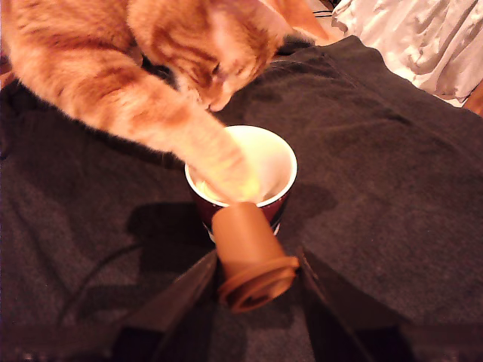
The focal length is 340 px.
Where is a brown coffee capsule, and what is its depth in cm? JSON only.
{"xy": [259, 269], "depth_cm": 10.8}
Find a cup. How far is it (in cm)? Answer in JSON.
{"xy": [270, 154], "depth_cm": 27.5}
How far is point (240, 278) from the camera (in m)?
0.109
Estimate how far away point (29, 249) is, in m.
0.284
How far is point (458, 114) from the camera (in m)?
0.387
